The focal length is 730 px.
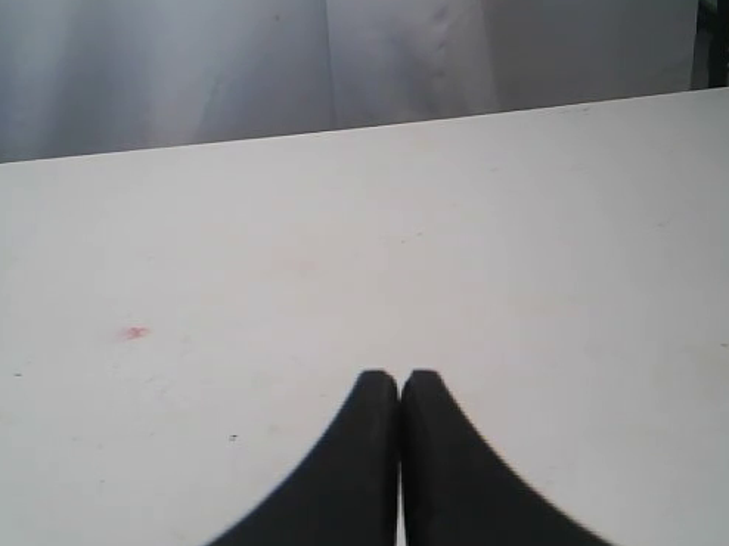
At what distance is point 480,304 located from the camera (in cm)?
43.6

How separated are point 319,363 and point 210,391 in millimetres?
62

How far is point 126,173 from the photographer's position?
26.40 inches

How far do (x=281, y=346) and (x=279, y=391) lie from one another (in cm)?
3.9

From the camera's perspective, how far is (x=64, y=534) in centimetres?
34.1

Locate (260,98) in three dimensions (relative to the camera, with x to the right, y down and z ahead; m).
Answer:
(-0.121, -0.204, 0.852)

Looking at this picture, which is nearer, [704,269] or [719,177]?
[704,269]

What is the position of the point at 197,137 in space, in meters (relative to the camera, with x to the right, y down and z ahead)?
(-0.200, -0.162, 0.877)

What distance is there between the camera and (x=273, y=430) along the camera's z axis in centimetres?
37.5

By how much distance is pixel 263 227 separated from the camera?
552 millimetres

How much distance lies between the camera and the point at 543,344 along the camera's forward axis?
0.399m

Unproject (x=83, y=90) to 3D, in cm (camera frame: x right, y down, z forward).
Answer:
(-32.5, -21.1, 85.6)

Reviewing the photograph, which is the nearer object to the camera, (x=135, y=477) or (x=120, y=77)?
(x=135, y=477)

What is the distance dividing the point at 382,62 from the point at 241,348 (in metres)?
0.476

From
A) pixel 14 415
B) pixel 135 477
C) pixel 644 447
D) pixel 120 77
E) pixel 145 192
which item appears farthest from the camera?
pixel 120 77

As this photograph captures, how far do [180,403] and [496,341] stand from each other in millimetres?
177

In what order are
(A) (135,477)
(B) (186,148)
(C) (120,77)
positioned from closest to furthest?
(A) (135,477) < (B) (186,148) < (C) (120,77)

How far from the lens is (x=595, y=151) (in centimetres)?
57.9

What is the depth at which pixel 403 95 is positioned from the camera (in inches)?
32.33

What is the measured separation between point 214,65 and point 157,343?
1.566 feet

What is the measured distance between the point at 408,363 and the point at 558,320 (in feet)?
0.297

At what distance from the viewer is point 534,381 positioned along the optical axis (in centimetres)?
37.6
